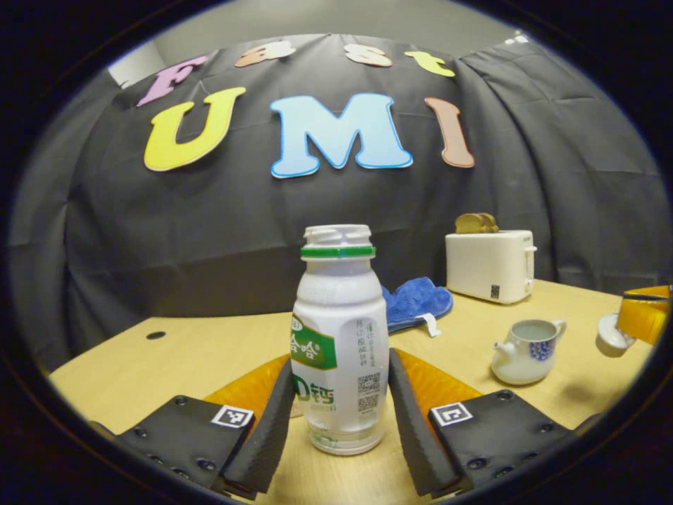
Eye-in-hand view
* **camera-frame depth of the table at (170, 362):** 30 centimetres
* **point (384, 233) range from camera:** 58 centimetres
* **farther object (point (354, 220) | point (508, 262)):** point (354, 220)
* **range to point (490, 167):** 65 centimetres
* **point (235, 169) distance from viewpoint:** 51 centimetres
